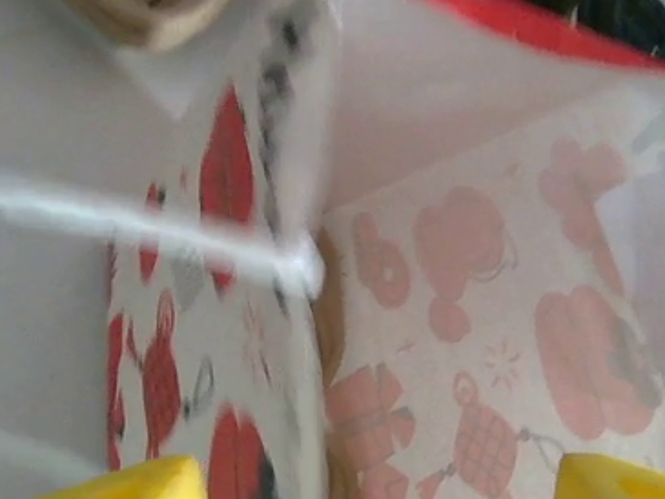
If a tag for the gripper must sit beside it facing the black lid, should it go on the gripper's left or right side?

right

Want the black lid closer to the image centre? Push it from which side, left or right?

right

